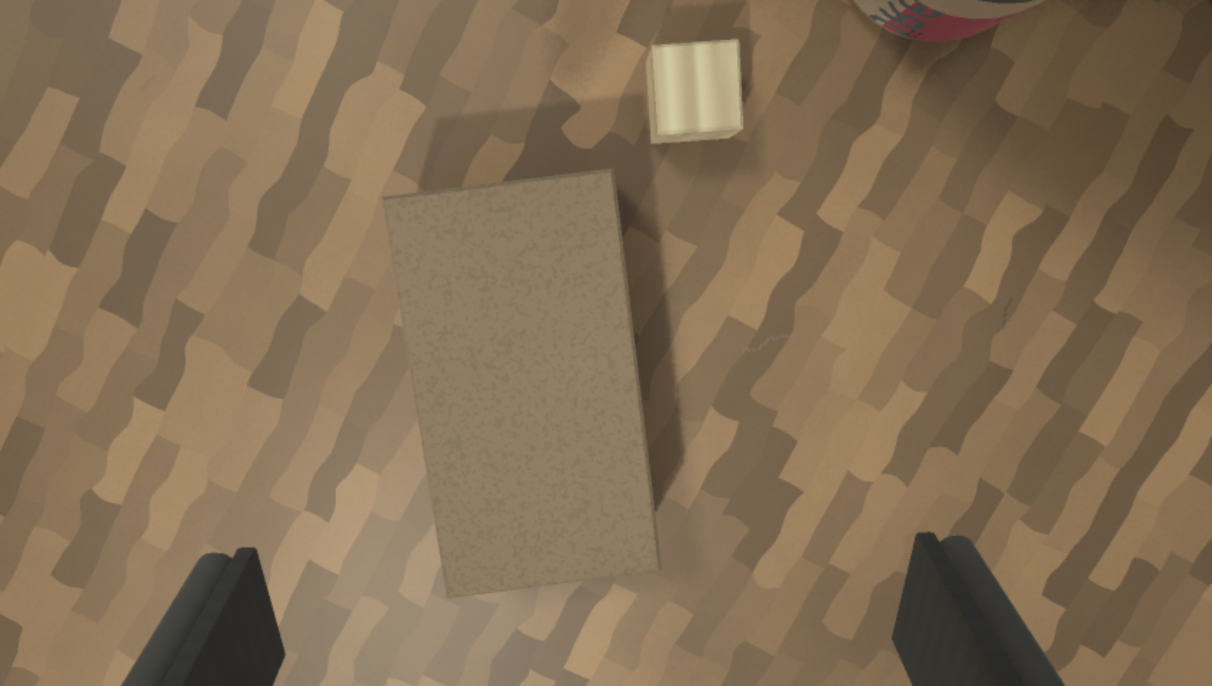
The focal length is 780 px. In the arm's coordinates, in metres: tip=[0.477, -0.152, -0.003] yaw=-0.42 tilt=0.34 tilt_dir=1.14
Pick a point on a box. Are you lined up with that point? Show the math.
Box: pixel (525, 380)
Going straight down, the gripper lands at: (586, 405)
Offset right in the image ≈ -0.013 m
Offset up in the image ≈ 0.005 m
Image right, in the arm's axes = (cos(yaw), sin(yaw)) = (cos(-0.42), sin(-0.42)) = (0.913, -0.408)
Image up, in the arm's axes = (-sin(yaw), cos(yaw)) = (0.408, 0.913)
Move = offset right · image right + offset up · image up = -0.013 · (0.913, -0.408) + 0.005 · (0.408, 0.913) = (-0.010, 0.010) m
New position = tip + move = (0.477, -0.152) + (-0.010, 0.010) = (0.467, -0.142) m
Length of the move = √((-0.010)² + 0.010²) = 0.014 m
Lined up (within 0.02 m)? 0.014 < 0.02, so yes
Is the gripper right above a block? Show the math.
Block: pixel (693, 90)
Going straight down, the gripper lands at: (586, 405)
Offset right in the image ≈ 0.025 m
Offset up in the image ≈ 0.067 m
Image right, in the arm's axes = (cos(yaw), sin(yaw)) = (cos(-0.42), sin(-0.42)) = (0.913, -0.408)
Image up, in the arm's axes = (-sin(yaw), cos(yaw)) = (0.408, 0.913)
Move = offset right · image right + offset up · image up = 0.025 · (0.913, -0.408) + 0.067 · (0.408, 0.913) = (0.050, 0.051) m
New position = tip + move = (0.477, -0.152) + (0.050, 0.051) = (0.527, -0.101) m
Length of the move = √(0.050² + 0.051²) = 0.071 m
Lined up (within 0.02 m)? 0.071 ≥ 0.02, so no
